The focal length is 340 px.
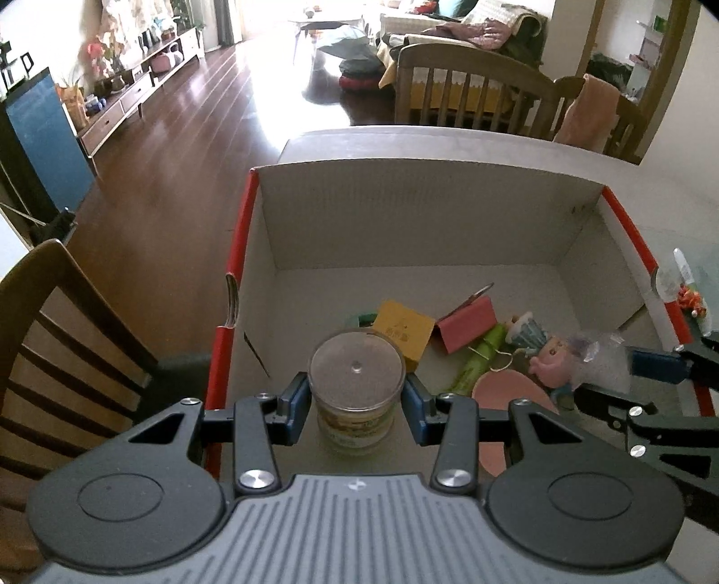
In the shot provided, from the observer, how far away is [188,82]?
2467 mm

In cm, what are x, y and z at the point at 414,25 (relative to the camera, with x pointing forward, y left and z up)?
(171.5, -40.5, 188.7)

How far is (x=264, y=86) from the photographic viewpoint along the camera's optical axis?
226.9 cm

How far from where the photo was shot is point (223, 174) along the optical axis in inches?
63.56

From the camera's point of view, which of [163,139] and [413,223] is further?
[163,139]

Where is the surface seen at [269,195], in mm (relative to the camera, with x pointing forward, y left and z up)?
(221, 60, 73)

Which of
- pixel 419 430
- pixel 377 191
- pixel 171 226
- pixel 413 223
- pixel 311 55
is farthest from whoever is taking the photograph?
pixel 311 55

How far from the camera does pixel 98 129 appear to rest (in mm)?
1519

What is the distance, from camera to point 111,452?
0.06 m

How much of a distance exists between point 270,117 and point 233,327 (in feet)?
7.33

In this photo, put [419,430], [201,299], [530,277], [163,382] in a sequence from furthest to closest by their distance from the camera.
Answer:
[201,299] > [163,382] > [530,277] > [419,430]

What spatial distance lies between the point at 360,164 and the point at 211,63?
3928 mm

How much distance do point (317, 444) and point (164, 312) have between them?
1.19m

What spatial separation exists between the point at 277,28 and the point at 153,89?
2202 mm

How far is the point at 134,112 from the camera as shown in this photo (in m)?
2.14

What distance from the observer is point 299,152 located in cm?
39.6

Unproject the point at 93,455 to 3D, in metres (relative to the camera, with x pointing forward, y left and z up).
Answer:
(0.053, 0.059, -0.035)

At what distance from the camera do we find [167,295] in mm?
1205

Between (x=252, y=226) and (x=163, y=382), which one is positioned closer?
(x=252, y=226)

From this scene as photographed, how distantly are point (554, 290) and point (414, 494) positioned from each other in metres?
0.30

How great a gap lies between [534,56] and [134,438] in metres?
2.22

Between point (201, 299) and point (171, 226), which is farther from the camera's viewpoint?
point (171, 226)

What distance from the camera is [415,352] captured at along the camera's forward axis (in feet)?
0.57
